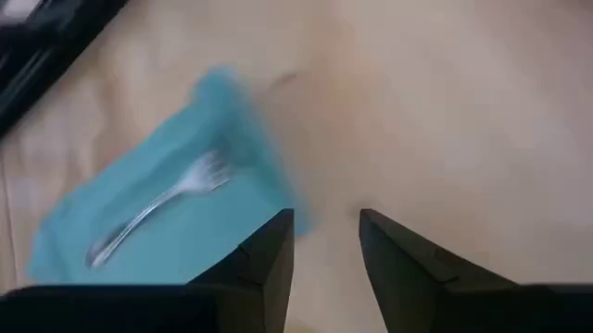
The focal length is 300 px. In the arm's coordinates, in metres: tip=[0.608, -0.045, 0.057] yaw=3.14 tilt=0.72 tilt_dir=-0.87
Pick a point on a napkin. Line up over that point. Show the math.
Napkin: pixel (157, 213)
Where the gripper would land: (370, 219)
Offset right in the picture: about -0.151 m
Offset up in the picture: about 0.005 m
Picture right, in the arm's axes = (cos(yaw), sin(yaw)) = (cos(3.14), sin(3.14)) = (-1.000, 0.002)
Picture up, in the arm's axes = (-sin(yaw), cos(yaw)) = (-0.002, -1.000)
Move = offset right * picture right + offset up * picture up = -0.151 * (-1.000, 0.002) + 0.005 * (-0.002, -1.000) = (0.151, -0.005) m
New position = tip + move = (0.608, -0.045) + (0.151, -0.005) = (0.759, -0.050) m
Length of the move = sqrt(0.151^2 + (-0.005)^2) = 0.151 m
Lined up already (within 0.02 m)? 0.151 >= 0.02, so no
